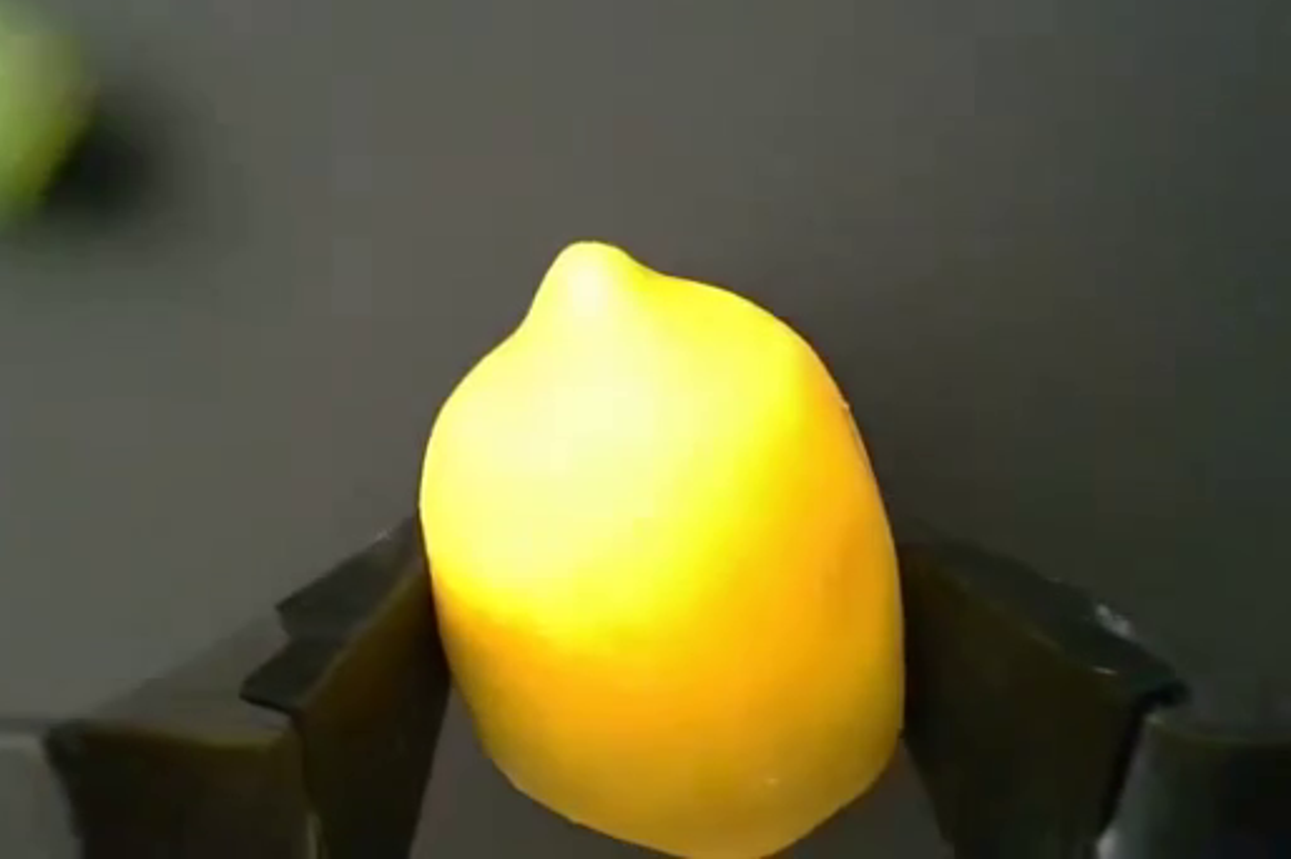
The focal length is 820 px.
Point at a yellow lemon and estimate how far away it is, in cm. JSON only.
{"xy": [664, 556], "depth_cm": 7.4}
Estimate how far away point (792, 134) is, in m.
0.17
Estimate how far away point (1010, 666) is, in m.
0.07
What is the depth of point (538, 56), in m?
0.17
